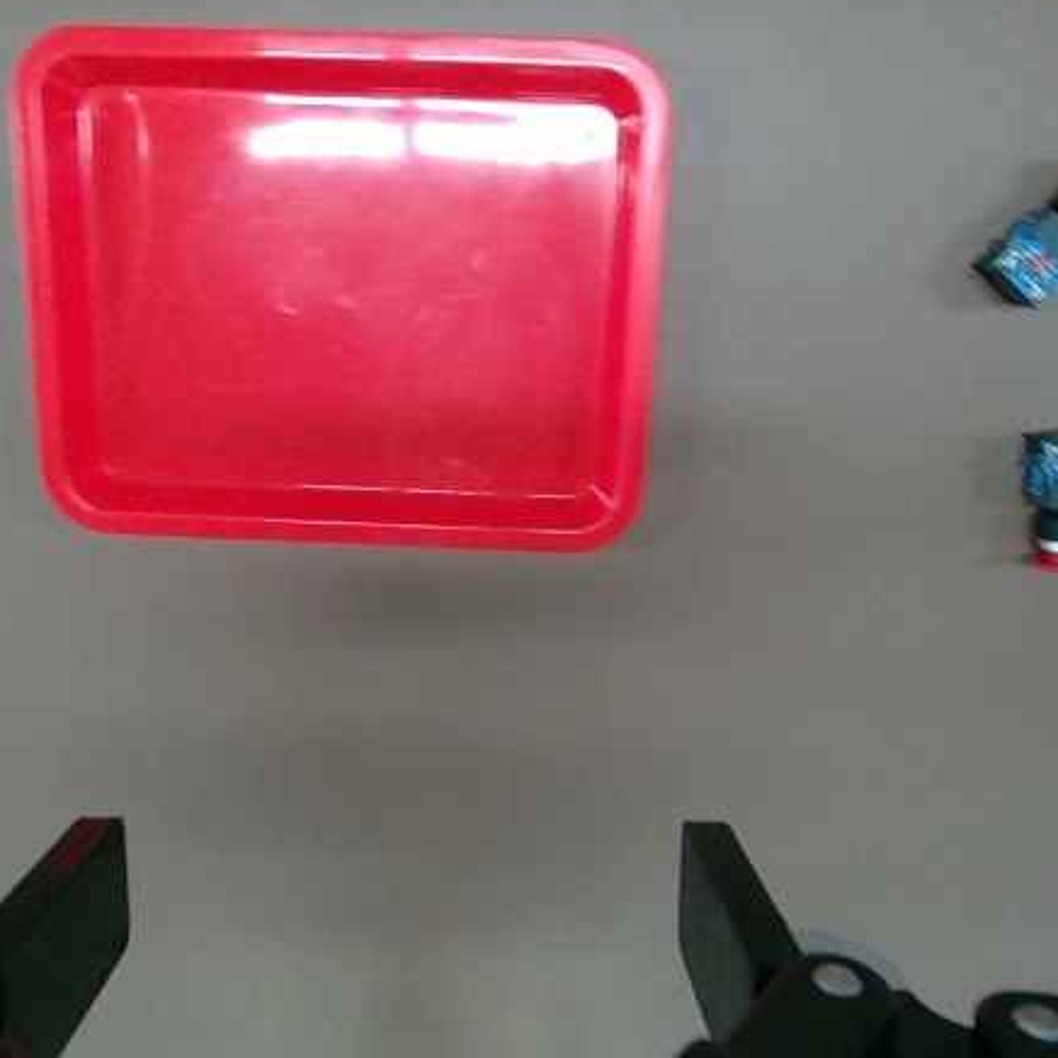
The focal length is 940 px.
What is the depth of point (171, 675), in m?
0.576
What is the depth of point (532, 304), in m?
0.518
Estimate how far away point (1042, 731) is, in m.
0.572
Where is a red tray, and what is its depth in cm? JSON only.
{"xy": [343, 270], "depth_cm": 51.5}
